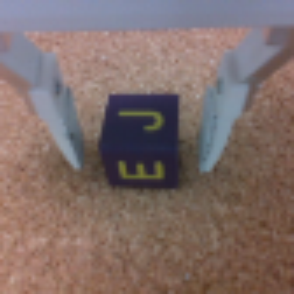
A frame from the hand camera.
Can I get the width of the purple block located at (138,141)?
About 3.4 centimeters
